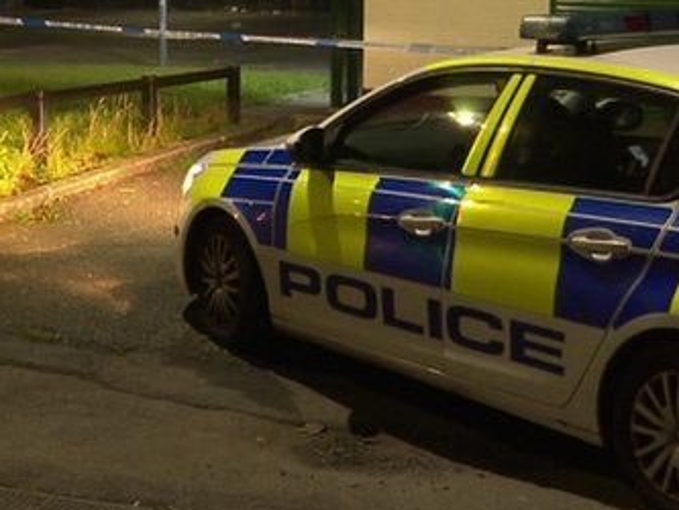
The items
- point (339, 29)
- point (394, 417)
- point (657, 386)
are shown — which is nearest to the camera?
point (657, 386)

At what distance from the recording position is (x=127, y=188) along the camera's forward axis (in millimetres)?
13170

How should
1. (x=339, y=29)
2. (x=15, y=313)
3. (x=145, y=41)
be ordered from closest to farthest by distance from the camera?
(x=15, y=313), (x=339, y=29), (x=145, y=41)

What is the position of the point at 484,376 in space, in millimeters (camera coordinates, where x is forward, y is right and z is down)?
(6431, 529, 448)

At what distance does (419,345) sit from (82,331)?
89.4 inches

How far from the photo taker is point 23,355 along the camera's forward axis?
782cm

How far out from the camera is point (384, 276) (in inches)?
268

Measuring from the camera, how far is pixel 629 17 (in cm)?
694

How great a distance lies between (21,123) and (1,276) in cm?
600

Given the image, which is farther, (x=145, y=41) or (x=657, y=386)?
(x=145, y=41)

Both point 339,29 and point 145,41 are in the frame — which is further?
point 145,41

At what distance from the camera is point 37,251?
10358 mm

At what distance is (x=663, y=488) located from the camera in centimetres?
589

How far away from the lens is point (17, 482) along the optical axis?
602 cm

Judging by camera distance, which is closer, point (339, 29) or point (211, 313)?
point (211, 313)

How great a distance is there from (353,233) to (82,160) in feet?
23.1

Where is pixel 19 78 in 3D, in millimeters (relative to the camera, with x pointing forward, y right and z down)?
(25108, -4877, -2691)

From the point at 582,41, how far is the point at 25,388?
277 centimetres

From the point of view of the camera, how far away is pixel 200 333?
8.25 m

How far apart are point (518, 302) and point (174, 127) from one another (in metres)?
10.1

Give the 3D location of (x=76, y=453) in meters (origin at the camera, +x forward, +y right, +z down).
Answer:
(6.37, -1.00, 0.76)

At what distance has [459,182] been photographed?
21.4 ft

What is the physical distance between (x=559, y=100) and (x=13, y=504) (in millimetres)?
2536
